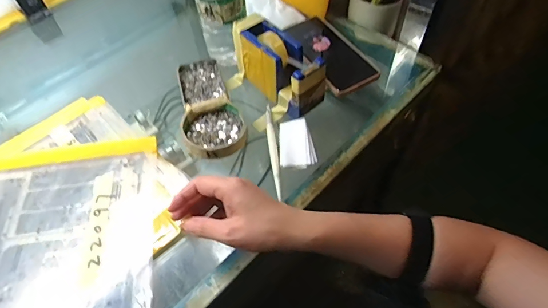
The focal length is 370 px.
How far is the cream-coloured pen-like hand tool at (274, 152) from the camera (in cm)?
46.3
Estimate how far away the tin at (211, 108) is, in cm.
47.5
